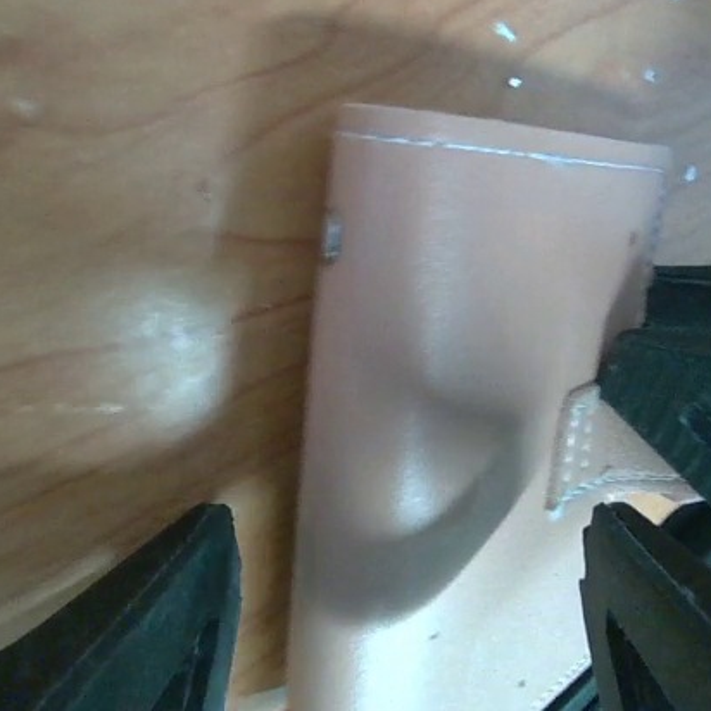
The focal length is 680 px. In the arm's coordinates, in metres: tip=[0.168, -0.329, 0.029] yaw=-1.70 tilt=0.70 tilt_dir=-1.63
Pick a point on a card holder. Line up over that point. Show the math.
Card holder: pixel (473, 383)
Going straight down, the gripper lands at: (404, 543)
Offset right in the picture ≈ 0.015 m
Offset up in the picture ≈ 0.020 m
Picture right, in the arm's axes = (cos(yaw), sin(yaw)) = (cos(-1.70), sin(-1.70)) = (-0.129, -0.992)
Picture up, in the arm's axes = (-sin(yaw), cos(yaw)) = (0.992, -0.129)
Move = offset right · picture right + offset up · picture up = 0.015 · (-0.129, -0.992) + 0.020 · (0.992, -0.129) = (0.018, -0.017) m
New position = tip + move = (0.168, -0.329) + (0.018, -0.017) = (0.186, -0.346) m
Distance to move = √(0.018² + (-0.017)²) = 0.025 m
Lined up before the move (within 0.02 m)? 0.025 ≥ 0.02, so no
